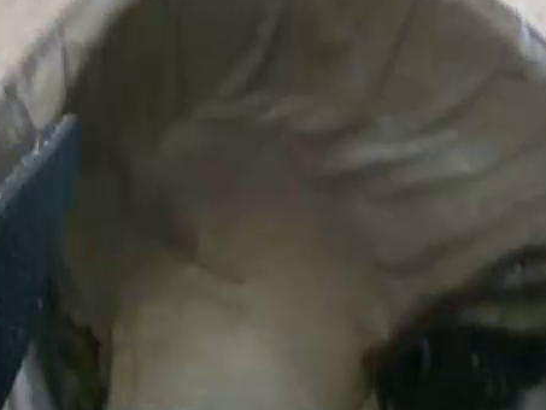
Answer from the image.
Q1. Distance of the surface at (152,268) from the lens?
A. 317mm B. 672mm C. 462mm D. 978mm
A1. A. 317mm

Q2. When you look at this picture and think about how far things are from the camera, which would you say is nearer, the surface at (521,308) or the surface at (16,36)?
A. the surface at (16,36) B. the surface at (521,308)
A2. B. the surface at (521,308)

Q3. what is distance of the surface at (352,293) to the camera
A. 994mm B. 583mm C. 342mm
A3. C. 342mm

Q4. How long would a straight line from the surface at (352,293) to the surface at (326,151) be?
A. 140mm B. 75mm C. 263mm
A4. B. 75mm

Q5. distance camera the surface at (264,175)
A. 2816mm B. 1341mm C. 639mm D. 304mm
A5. D. 304mm

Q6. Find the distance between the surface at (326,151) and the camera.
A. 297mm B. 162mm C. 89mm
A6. A. 297mm

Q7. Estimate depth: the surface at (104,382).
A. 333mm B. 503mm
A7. A. 333mm

